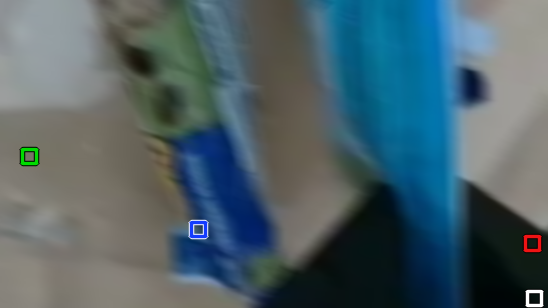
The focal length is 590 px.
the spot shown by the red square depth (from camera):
0.074 meters
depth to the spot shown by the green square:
0.150 meters
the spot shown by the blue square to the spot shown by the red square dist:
0.077 meters
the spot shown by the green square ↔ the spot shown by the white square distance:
0.124 meters
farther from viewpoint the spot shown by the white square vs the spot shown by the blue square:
The spot shown by the blue square
